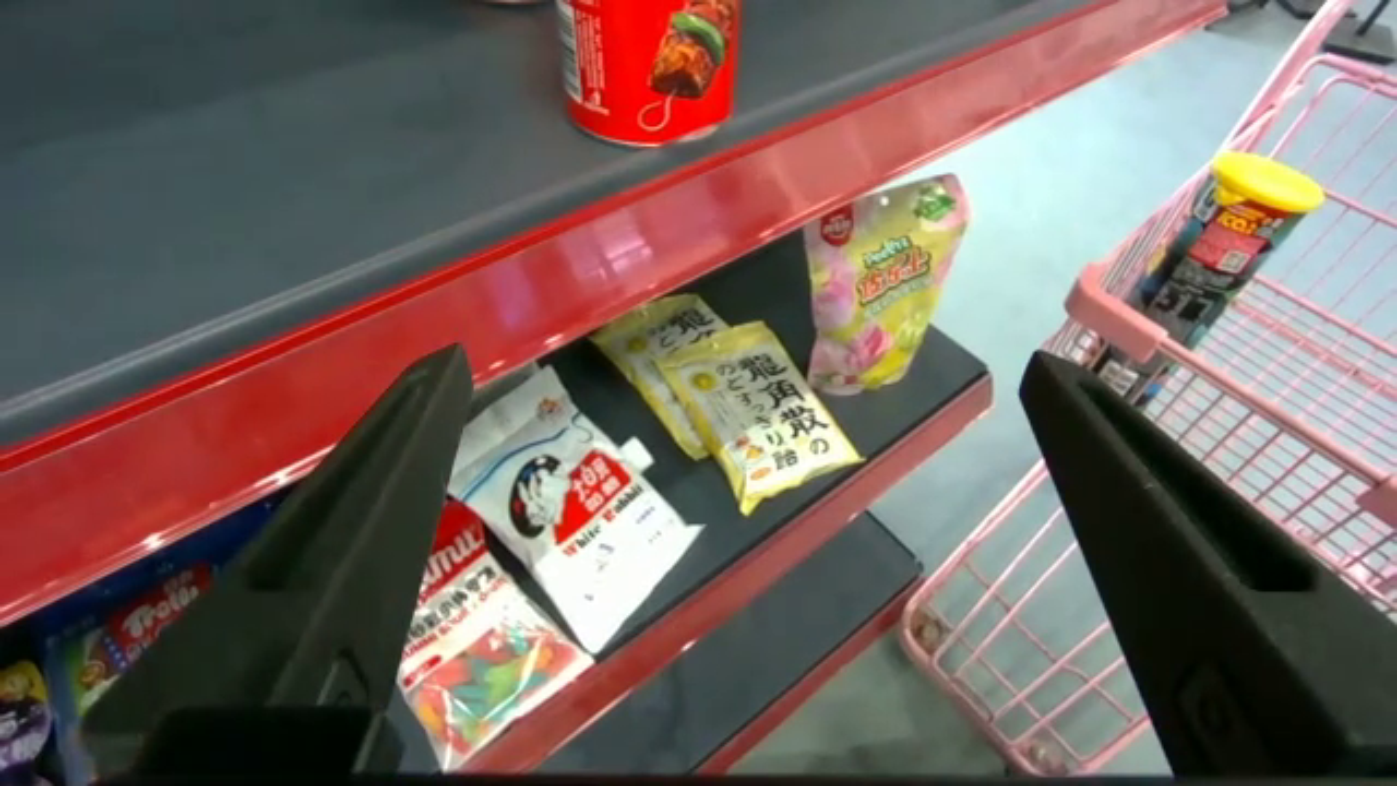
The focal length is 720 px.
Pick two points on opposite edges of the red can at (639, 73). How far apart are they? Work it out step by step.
Physical span: about 6.2 cm
Opposite edges: (564, 73), (734, 73)
Apparent span = 734 - 564 = 170 px
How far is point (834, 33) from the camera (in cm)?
33.2
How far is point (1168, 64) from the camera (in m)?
2.39
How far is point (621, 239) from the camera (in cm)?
25.5
